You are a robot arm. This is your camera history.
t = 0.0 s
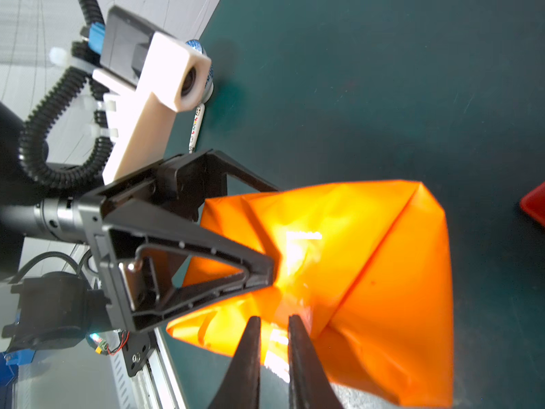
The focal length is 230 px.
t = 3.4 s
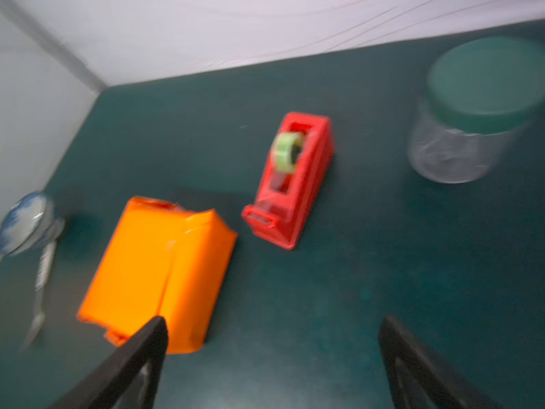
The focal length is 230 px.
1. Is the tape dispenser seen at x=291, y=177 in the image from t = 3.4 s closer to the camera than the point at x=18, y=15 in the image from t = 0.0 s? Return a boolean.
True
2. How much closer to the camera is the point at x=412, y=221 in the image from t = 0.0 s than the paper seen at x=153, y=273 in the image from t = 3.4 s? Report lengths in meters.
0.161 metres
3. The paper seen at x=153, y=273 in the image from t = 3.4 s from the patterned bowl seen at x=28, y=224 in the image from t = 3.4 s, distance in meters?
About 0.373 metres
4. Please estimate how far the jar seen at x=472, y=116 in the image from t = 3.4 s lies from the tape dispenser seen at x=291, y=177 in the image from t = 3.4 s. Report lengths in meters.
About 0.172 metres
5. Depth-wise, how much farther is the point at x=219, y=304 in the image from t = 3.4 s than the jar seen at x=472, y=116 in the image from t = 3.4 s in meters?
About 0.116 metres
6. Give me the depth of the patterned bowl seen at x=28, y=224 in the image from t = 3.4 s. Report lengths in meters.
About 0.435 metres
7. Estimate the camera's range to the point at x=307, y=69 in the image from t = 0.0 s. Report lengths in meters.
About 0.311 metres
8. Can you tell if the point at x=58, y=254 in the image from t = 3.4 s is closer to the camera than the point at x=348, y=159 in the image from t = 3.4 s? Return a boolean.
False
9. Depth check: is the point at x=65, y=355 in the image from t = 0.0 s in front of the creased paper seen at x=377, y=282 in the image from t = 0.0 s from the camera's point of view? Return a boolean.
False
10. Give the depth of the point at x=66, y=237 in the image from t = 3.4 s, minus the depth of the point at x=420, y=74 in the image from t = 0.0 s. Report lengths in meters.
0.228 metres
